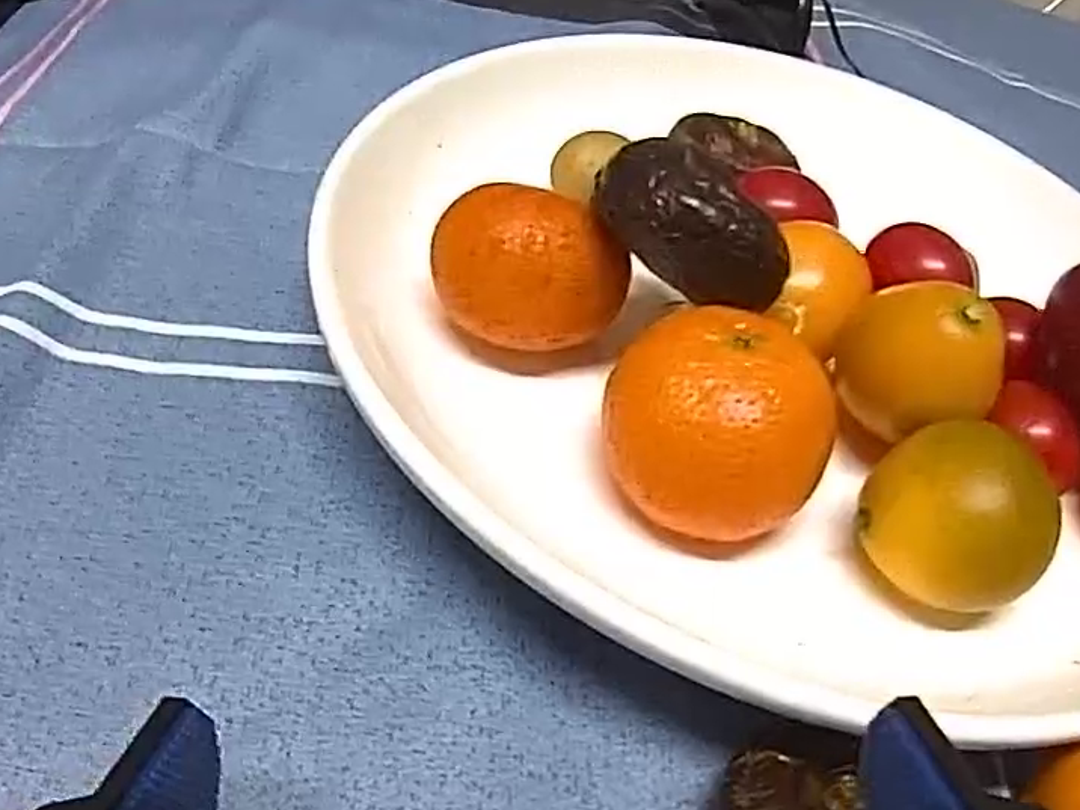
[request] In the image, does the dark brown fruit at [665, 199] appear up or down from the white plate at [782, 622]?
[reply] Up
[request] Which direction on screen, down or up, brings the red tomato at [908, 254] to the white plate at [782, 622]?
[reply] Down
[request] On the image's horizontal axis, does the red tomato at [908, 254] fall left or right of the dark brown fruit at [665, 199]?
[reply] Right
